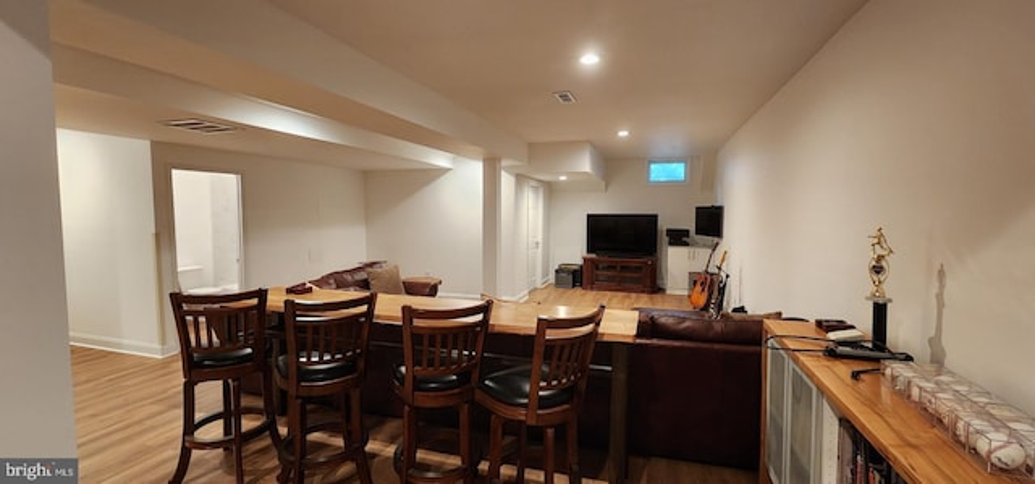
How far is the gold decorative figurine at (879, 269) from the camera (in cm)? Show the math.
Endpoints: (882, 227), (878, 301)
Actual size ~ 27.0 cm
Size in the image = sqrt((882 - 878)**2 + (301 - 227)**2) = 74 px
Focal length ~ 450 px
Distance = focal length * actual size / size in the image = 450 * 27.0 / 74 = 164.2 cm
